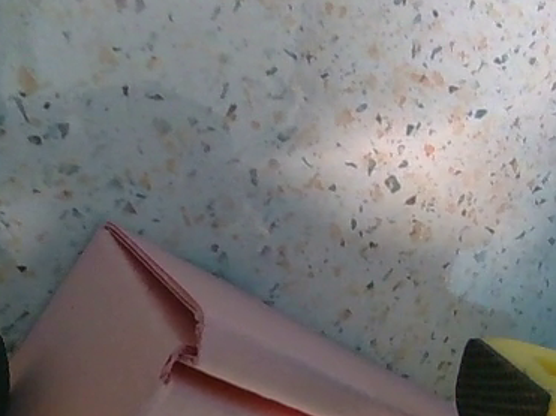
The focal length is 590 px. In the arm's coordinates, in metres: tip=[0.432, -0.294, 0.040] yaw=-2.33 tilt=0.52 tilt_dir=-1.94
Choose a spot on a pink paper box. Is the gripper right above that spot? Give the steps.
Pink paper box: pixel (171, 395)
Spot straight below the gripper: (234, 365)
Offset right in the picture: about -0.015 m
Offset up in the picture: about 0.009 m, after correcting for the viewing angle (in raw pixels, the point is below the landing spot)
Picture right, in the arm's axes = (cos(yaw), sin(yaw)) = (cos(-2.33), sin(-2.33)) = (-0.688, -0.725)
Picture up, in the arm's axes = (-sin(yaw), cos(yaw)) = (0.725, -0.688)
Move = offset right * picture right + offset up * picture up = -0.015 * (-0.688, -0.725) + 0.009 * (0.725, -0.688) = (0.017, 0.005) m
Target = tip + move = (0.432, -0.294) + (0.017, 0.005) = (0.449, -0.289) m
Length of the move = sqrt(0.017^2 + 0.005^2) = 0.018 m
Lined up (within 0.02 m)? 0.018 < 0.02, so yes
